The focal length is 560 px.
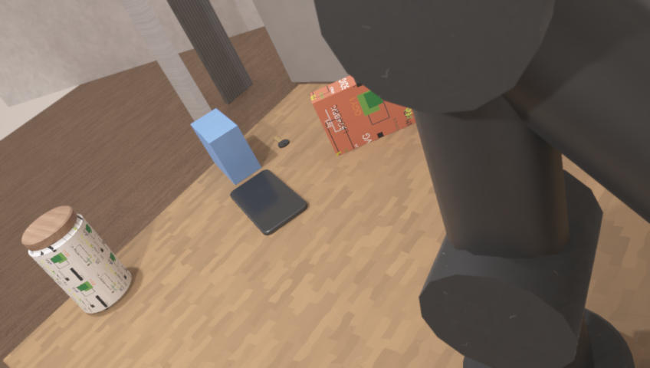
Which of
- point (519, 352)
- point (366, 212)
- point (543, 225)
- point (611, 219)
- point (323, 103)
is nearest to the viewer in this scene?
point (543, 225)

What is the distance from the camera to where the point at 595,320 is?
1.493 feet

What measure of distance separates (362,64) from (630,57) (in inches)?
4.42

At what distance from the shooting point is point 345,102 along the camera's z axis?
2.722 feet

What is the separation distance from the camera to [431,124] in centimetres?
29.1

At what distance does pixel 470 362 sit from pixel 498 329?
13.3 cm

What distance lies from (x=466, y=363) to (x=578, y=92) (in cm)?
29.8

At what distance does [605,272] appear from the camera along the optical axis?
52.7 centimetres

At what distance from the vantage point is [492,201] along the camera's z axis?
0.303m

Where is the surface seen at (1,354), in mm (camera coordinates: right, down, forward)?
(-1276, 672, 2221)

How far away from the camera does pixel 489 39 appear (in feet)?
0.732

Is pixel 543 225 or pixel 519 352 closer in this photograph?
pixel 543 225

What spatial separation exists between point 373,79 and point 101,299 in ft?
2.143

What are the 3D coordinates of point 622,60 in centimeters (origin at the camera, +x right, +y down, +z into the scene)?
(12.3, -5.1, 23.3)

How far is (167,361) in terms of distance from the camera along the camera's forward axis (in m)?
0.668

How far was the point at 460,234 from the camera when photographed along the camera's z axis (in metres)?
0.338

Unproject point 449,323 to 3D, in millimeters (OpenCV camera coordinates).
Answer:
(82, 92, 371)

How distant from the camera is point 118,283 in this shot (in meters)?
0.797

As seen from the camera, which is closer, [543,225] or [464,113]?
[464,113]

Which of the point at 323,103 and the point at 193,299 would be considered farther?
the point at 323,103

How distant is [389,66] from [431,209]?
1.504ft

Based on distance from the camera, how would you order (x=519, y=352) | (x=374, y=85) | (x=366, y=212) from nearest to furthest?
1. (x=374, y=85)
2. (x=519, y=352)
3. (x=366, y=212)
